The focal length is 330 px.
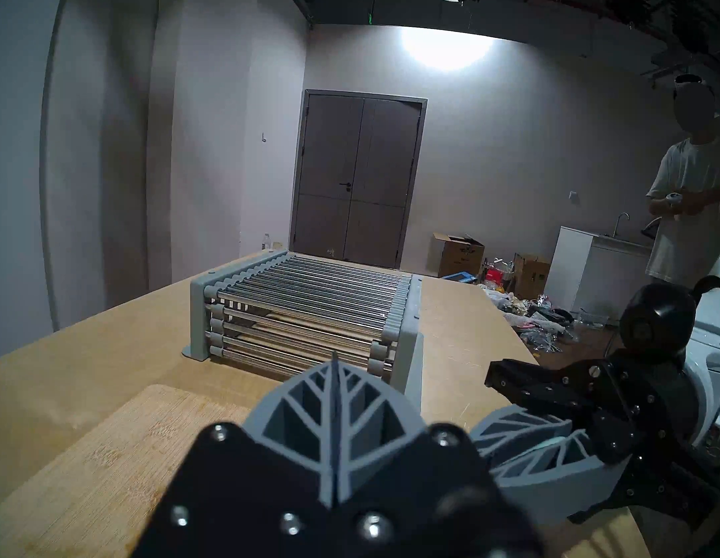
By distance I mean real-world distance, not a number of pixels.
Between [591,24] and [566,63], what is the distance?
3.682 ft

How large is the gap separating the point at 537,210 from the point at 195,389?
4512mm

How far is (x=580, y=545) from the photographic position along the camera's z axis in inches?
7.00

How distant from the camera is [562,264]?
363.7cm

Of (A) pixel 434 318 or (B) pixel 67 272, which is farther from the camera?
(B) pixel 67 272

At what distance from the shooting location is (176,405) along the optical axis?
0.781ft

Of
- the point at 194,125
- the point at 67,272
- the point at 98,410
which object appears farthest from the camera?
the point at 194,125

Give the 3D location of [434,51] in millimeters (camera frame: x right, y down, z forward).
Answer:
(952, -2834, 3768)

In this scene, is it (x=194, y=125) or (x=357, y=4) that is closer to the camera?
(x=194, y=125)

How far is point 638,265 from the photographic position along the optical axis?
10.295 feet

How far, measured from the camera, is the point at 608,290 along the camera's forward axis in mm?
3239

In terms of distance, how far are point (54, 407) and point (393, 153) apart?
169.03 inches

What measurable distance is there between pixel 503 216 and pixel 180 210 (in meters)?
3.67

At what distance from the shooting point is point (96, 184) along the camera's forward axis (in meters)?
1.42

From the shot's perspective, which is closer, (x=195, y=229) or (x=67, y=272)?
(x=67, y=272)

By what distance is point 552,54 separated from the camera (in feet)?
11.64

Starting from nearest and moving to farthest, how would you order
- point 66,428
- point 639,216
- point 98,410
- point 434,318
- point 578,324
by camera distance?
point 66,428 → point 98,410 → point 434,318 → point 578,324 → point 639,216

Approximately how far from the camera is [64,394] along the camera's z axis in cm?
23.3

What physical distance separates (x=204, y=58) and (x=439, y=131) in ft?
9.76

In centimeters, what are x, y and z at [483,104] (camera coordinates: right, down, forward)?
(154.0, -215.0, 381.9)

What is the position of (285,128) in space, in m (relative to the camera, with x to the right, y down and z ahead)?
(-0.895, -1.822, 3.768)

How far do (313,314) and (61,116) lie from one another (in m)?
1.71

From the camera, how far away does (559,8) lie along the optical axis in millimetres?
3817
